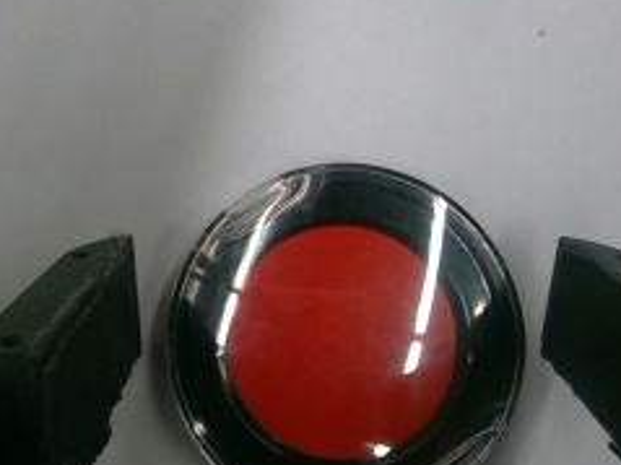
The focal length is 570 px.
Give a pixel on a small round case, and its distance along the optical axis in millimeters.
=> (346, 377), 100 mm
Can you tell how far the spot at pixel (297, 364) is from the camera (millimeters)? Digits only.
=> 100
what depth is the spot at pixel (258, 105) at
(in millimeters) Digits only.
=> 117
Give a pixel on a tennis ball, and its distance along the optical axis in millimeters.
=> Not in view.
